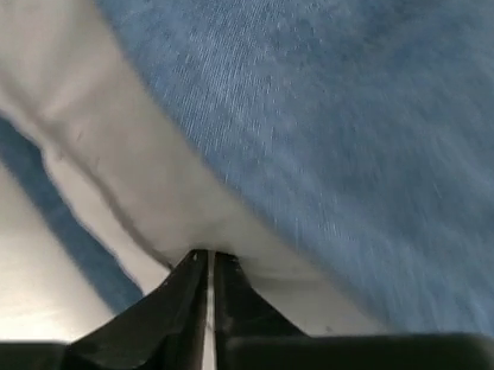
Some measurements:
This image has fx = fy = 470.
fingertips to the blue fabric at column 385, row 81, forward component along the gripper's axis only (m)?
0.052 m
Identify whether the blue fabric at column 385, row 81 is left or right of the gripper in the image.
Right
